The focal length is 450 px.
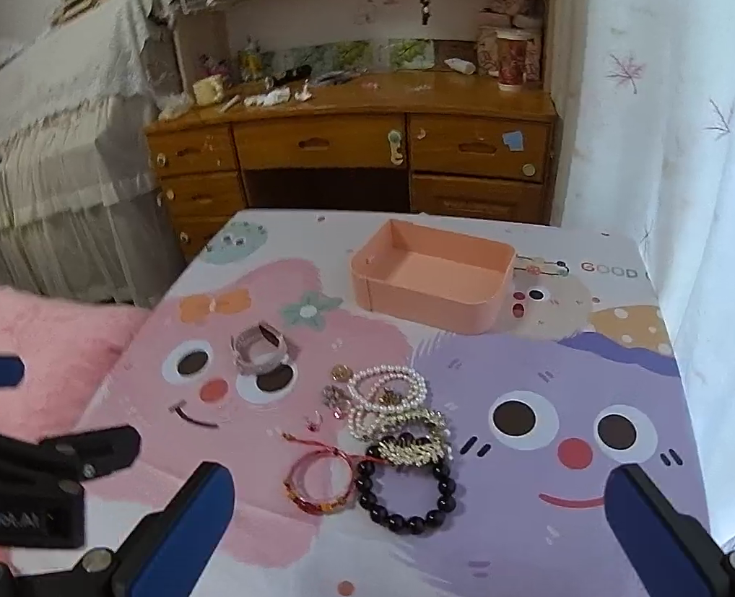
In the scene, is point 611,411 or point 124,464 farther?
point 611,411

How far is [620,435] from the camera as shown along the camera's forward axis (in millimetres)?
346

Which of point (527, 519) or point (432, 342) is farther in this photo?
point (432, 342)

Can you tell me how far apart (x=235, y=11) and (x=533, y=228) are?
145.5 cm

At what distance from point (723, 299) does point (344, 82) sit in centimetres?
120.7

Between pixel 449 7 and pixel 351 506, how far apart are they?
4.775 feet

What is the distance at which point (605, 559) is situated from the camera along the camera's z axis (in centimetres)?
26.2

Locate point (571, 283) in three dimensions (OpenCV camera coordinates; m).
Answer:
(0.258, -0.023, 0.520)

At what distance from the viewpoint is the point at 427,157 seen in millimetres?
1043

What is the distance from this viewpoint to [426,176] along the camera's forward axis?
1.077 metres

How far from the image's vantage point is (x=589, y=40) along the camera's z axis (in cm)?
51.4

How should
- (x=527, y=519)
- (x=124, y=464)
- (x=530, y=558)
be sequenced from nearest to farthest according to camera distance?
(x=124, y=464), (x=530, y=558), (x=527, y=519)

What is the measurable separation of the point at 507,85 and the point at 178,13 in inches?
42.06

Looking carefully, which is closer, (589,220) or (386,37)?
(589,220)

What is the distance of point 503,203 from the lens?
1.059m

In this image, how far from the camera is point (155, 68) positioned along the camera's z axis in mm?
1245

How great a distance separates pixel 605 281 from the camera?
1.696ft

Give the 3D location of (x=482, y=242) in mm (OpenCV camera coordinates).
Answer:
(142, -72, 535)

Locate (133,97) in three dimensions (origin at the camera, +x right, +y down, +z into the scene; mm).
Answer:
(-798, -682, 1222)

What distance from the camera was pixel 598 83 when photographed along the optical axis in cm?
53.7

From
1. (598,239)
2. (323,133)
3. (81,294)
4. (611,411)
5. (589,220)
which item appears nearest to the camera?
(611,411)

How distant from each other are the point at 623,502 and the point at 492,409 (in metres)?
0.315

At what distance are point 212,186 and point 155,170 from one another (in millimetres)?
227
